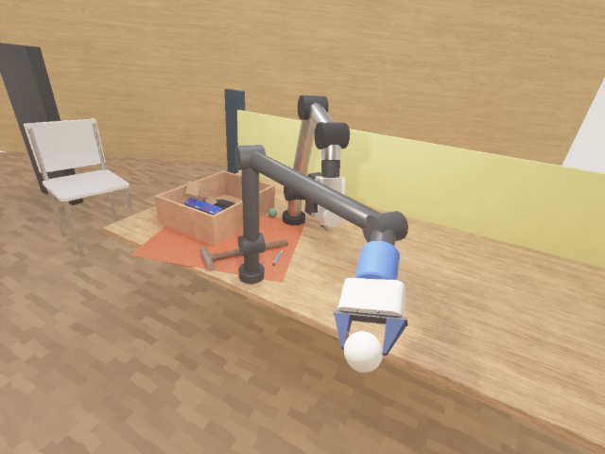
Q1. How long would a straight line from the hammer located at x=233, y=253 to the box located at x=198, y=189 be?
A1. It's about 0.333 m.

Q2. How long would a straight line from the surface at x=386, y=331 to the ball located at x=363, y=352 be?
A2. It's about 0.054 m.

Q3. How long would a straight line from the surface at x=285, y=188 to the surface at x=394, y=299 be?
A3. It's about 0.895 m.

Q4. How long would a straight line from the surface at x=273, y=251 to the surface at x=227, y=291 be?
A4. It's about 1.004 m.

Q5. How long would a straight line from the surface at x=187, y=229 to the surface at x=312, y=260 be?
A5. It's about 0.494 m.

Q6. Could you figure out which of the ball located at x=363, y=352 and the box located at x=198, y=189 is farther away?
A6. The more distant is the box.

